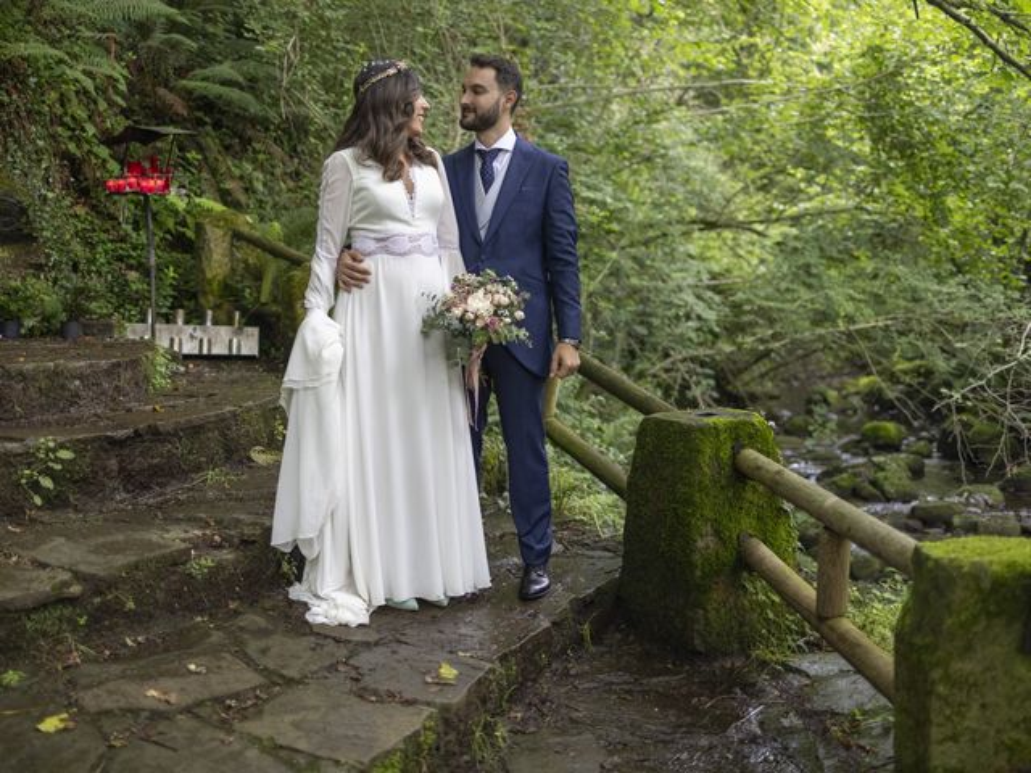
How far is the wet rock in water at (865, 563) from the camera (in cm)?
847.7
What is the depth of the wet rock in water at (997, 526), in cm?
976.6
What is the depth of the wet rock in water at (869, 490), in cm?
1123.4
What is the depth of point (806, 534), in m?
9.477
